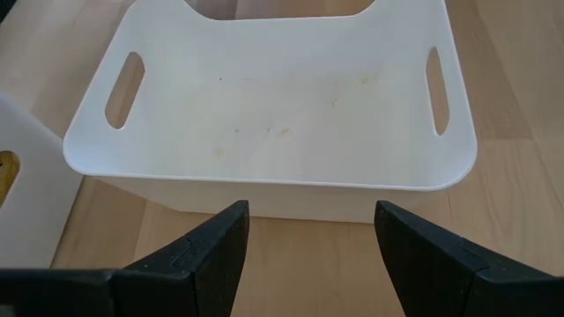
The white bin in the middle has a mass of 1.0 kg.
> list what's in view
two white bins, wooden surface, black gripper fingers
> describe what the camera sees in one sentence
An empty white bin with cut-out handles sits on a wooden surface in front of two black gripper fingers, with part of another white container at the left edge.
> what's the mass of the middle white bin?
The middle white bin has a mass of 1.0 kg.
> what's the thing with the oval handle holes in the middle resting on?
a wooden surface
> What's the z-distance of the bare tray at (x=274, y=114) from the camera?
approximately 230 millimeters
